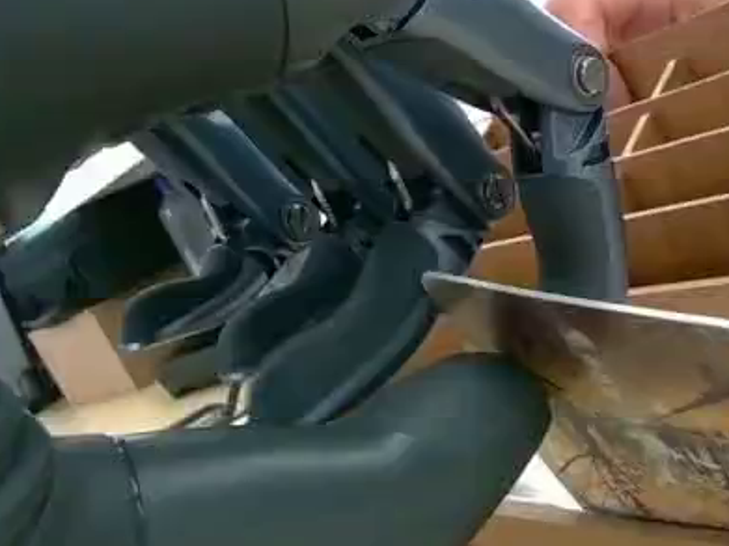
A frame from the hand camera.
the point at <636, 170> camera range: 21.2 cm
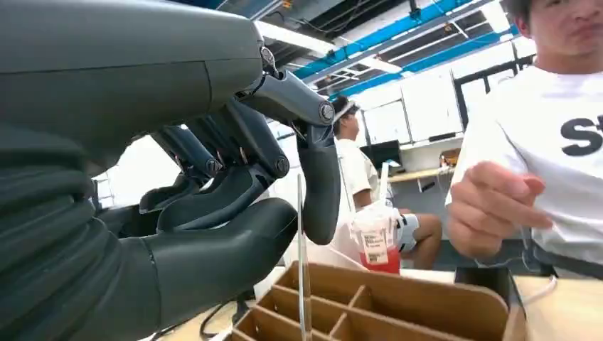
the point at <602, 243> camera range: 51.9 cm
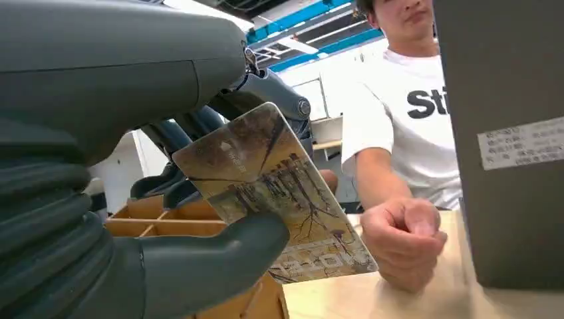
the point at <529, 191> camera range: 20.9 cm
